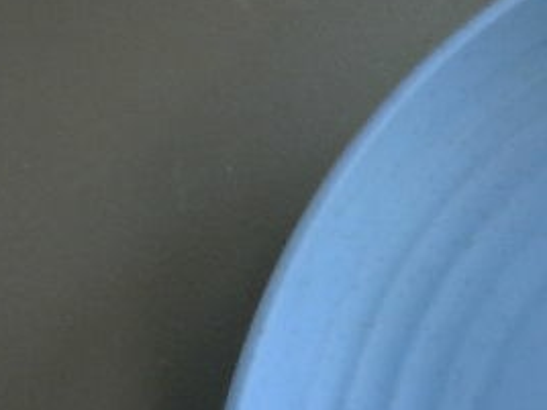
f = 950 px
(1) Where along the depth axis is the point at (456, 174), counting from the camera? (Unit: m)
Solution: I'd say 0.161 meters.
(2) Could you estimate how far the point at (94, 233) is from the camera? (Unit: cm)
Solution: The point at (94, 233) sits about 17.2 centimeters away.
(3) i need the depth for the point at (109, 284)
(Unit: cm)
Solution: Somewhere near 17.2 centimeters.
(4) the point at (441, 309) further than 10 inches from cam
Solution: no
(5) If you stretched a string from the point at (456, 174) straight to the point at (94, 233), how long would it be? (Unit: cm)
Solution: About 6.5 centimeters.
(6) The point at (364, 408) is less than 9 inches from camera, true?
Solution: yes
